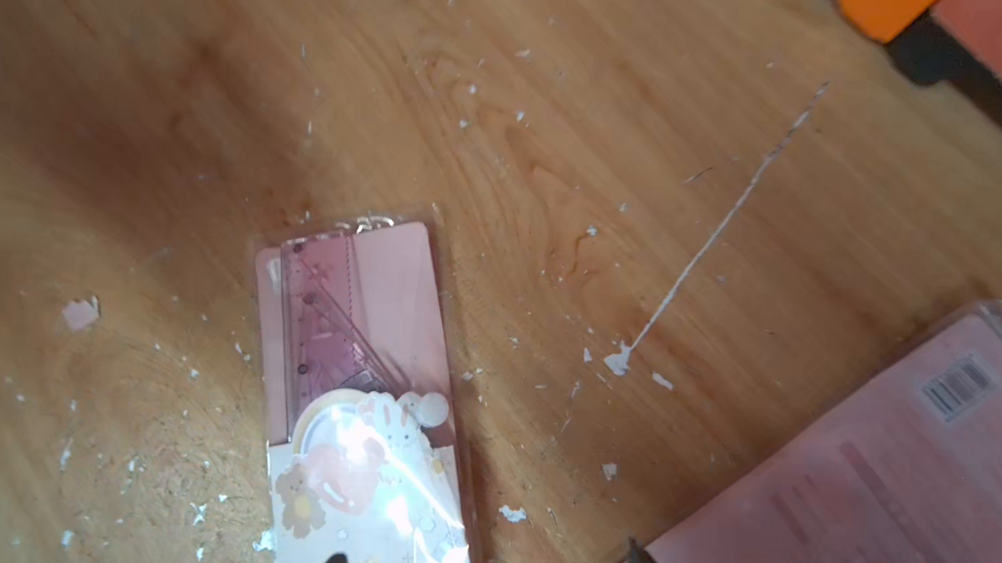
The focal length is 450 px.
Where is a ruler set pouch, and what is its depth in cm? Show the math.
Pixel: (363, 451)
Endpoints: (270, 480), (460, 460)
Span in pixels = sqrt((460 - 270)^2 + (480 - 460)^2) = 191 px
True span ≈ 8.0 cm
Depth = focal length * true span / span in pixels = 450 * 8.0 / 191 = 18.8 cm
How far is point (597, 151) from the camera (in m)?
0.219
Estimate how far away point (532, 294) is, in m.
0.205
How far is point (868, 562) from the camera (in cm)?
18.3
